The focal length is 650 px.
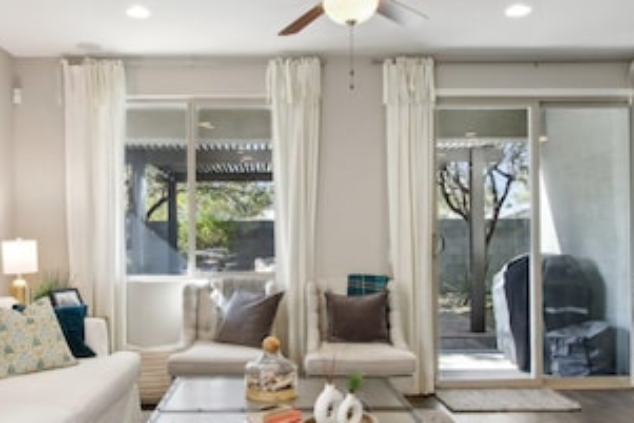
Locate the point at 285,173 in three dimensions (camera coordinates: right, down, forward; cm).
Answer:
(-26, -29, 497)

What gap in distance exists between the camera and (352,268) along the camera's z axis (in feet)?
16.6

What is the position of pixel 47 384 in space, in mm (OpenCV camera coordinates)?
(-1347, 861, 3105)

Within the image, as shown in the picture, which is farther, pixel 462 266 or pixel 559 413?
pixel 462 266

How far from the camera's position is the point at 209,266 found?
5096mm

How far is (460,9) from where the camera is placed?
4077 millimetres

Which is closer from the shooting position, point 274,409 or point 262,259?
point 274,409

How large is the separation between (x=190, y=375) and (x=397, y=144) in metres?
2.32

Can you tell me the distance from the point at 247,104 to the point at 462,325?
2.46 metres

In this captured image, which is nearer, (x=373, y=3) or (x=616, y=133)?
(x=373, y=3)

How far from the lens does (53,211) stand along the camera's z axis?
16.1ft

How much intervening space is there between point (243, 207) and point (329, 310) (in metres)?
1.12

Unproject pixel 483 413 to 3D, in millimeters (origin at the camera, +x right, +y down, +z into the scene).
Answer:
(1108, 1367, 4379)

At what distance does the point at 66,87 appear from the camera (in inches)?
190

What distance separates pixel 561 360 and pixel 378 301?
1695mm

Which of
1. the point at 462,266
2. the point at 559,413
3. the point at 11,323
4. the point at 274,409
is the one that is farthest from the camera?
the point at 462,266

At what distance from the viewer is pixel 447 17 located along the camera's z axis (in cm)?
423

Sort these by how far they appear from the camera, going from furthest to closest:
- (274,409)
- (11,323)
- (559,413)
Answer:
(559,413)
(11,323)
(274,409)

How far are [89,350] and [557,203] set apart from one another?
3708mm

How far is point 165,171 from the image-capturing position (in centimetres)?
511

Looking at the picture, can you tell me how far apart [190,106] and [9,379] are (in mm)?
2603

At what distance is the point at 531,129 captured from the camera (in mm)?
5258

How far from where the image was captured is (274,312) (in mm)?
4538
